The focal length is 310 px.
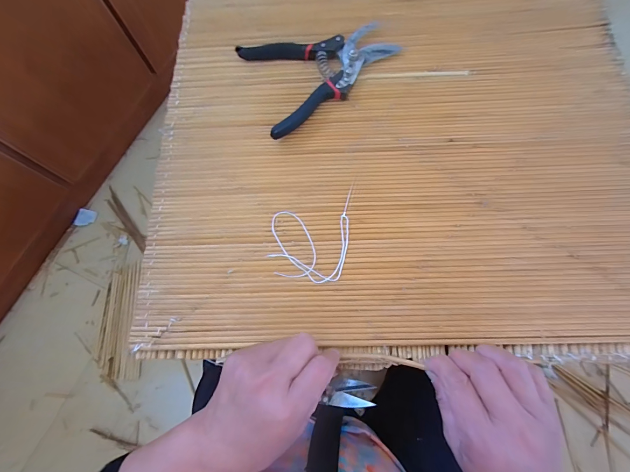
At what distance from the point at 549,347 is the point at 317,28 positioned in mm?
452

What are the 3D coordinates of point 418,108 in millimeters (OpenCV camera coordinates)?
(124, -153, 367)

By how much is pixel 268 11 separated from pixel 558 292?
19.04 inches

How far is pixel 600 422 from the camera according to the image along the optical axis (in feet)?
1.97

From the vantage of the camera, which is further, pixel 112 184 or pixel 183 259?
pixel 112 184

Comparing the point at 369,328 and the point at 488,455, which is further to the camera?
the point at 369,328

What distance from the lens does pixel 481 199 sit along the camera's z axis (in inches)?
12.46

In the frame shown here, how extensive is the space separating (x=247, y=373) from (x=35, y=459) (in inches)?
29.77

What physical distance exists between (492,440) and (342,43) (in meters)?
0.42

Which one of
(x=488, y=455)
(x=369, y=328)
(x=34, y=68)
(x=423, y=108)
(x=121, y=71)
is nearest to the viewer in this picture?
(x=488, y=455)

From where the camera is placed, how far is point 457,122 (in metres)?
0.35

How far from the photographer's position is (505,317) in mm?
281

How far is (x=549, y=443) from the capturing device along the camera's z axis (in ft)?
0.68

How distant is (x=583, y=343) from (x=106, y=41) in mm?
1041

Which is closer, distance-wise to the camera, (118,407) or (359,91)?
(359,91)

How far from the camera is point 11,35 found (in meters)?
0.61

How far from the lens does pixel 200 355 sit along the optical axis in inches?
11.43

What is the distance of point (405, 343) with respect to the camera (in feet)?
0.91

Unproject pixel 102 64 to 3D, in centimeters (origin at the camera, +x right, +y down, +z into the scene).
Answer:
(-52.2, -42.2, 75.0)

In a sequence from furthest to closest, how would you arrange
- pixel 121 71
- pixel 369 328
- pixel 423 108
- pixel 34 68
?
pixel 121 71, pixel 34 68, pixel 423 108, pixel 369 328

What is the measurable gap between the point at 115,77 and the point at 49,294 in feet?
1.85

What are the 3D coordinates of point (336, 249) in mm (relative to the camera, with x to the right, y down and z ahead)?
(22, 13, 311)

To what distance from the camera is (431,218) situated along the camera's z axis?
0.32 m
